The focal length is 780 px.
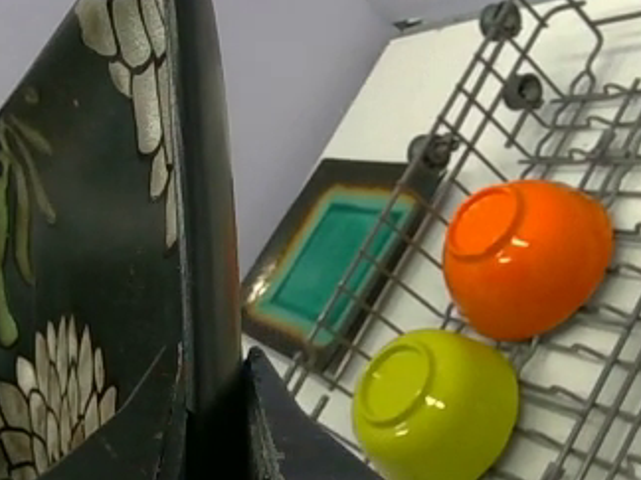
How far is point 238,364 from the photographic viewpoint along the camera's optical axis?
126mm

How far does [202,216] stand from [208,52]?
0.100ft

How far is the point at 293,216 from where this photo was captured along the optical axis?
2.729 feet

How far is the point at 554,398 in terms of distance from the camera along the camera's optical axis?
47.8 cm

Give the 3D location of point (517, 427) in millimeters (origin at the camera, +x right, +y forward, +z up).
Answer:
(116, 482, -113)

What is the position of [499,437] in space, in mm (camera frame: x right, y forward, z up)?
(104, 472, -116)

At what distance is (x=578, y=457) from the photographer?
44.4 cm

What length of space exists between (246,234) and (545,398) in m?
0.511

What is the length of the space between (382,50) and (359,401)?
608 mm

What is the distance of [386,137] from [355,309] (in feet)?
0.760

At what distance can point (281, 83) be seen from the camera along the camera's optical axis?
3.074ft

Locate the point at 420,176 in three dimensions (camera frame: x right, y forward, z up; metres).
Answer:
(0.084, 0.689, 0.054)

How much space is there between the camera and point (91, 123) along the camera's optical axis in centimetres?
18.1

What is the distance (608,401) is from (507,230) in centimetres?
11.5

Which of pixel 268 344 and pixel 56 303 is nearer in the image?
pixel 56 303

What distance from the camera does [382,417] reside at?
18.99 inches

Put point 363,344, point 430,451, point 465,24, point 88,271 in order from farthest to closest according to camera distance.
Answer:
point 465,24 > point 363,344 > point 430,451 > point 88,271

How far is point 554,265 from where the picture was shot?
48.9cm

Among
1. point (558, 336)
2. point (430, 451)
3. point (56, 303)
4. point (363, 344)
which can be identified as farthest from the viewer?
point (363, 344)

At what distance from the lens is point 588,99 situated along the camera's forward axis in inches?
23.85

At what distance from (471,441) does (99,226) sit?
34.1cm

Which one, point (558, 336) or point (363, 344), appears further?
point (363, 344)

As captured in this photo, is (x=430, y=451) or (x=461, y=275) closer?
(x=430, y=451)
